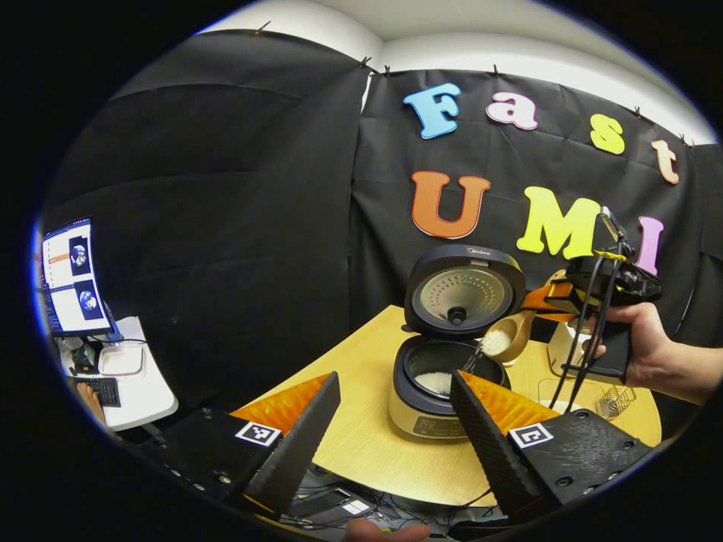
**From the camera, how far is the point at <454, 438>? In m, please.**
0.334 m or so.

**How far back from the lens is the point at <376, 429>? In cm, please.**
Approximately 37.8 cm.

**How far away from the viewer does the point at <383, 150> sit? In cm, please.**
The depth is 90.6 cm.

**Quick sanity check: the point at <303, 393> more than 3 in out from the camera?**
Yep.

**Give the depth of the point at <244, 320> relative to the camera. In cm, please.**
About 80.0 cm.

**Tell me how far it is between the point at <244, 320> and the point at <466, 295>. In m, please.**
About 0.759 m apart.

